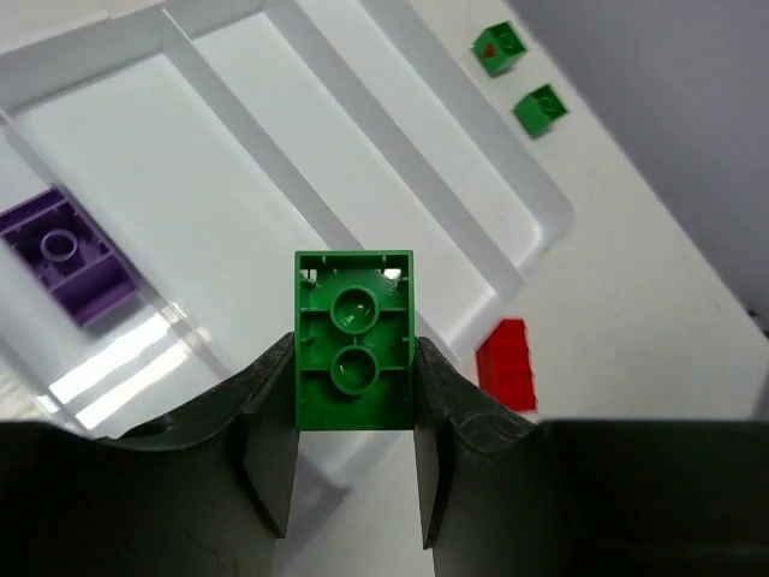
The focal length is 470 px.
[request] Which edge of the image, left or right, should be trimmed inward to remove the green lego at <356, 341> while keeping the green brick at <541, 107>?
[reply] left
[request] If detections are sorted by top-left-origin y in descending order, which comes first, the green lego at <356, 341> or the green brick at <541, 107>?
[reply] the green lego
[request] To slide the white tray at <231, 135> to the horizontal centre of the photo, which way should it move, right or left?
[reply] right
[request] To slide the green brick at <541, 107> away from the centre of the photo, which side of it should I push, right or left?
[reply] left
